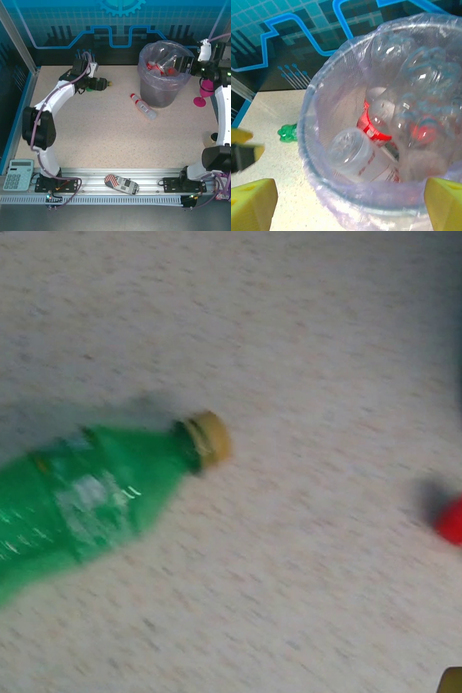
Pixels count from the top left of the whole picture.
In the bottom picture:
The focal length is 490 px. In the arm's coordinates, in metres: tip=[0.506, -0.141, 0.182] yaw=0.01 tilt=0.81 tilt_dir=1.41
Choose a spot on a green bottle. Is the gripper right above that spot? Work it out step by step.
Green bottle: at (44, 521)
Going straight down, the gripper lands at: (138, 683)
Offset right in the image ≈ -0.045 m
Offset up in the image ≈ 0.065 m
Image right, in the arm's axes = (cos(yaw), sin(yaw)) = (cos(0.01), sin(0.01)) = (1.000, 0.010)
Image up, in the arm's axes = (-sin(yaw), cos(yaw)) = (-0.010, 1.000)
Move = offset right × image right + offset up × image up = -0.045 × (1.000, 0.010) + 0.065 × (-0.010, 1.000) = (-0.046, 0.065) m
Goal = tip + move = (0.506, -0.141) + (-0.046, 0.065) = (0.460, -0.076) m
Distance to move = √((-0.046)² + 0.065²) = 0.080 m
Lined up (within 0.02 m)? 0.080 ≥ 0.02, so no
